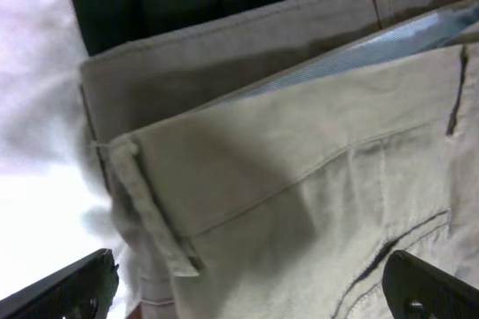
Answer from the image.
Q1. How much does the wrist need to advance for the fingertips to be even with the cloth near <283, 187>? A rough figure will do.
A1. about 3 cm

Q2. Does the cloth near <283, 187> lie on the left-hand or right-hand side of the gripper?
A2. right

